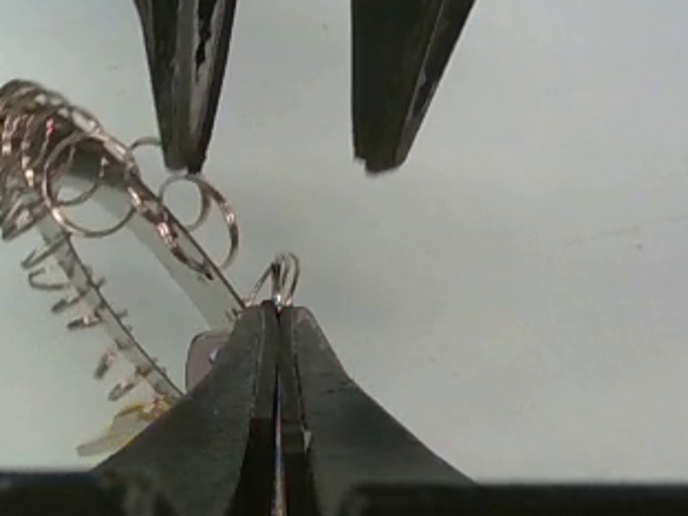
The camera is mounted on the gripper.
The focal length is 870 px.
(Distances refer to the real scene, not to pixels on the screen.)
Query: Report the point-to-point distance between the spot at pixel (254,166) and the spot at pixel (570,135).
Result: Approximately 21 centimetres.
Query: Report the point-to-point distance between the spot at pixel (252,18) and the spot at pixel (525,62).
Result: Approximately 18 centimetres.
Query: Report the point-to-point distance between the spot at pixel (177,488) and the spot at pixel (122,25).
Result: Approximately 40 centimetres.
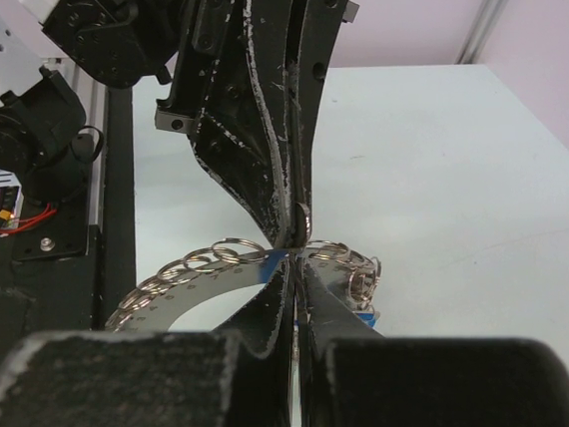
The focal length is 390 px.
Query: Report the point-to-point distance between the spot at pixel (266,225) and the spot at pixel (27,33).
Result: Approximately 68 centimetres.
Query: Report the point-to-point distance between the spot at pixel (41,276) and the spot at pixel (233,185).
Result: Approximately 33 centimetres.
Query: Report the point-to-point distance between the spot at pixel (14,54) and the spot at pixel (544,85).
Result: Approximately 77 centimetres.
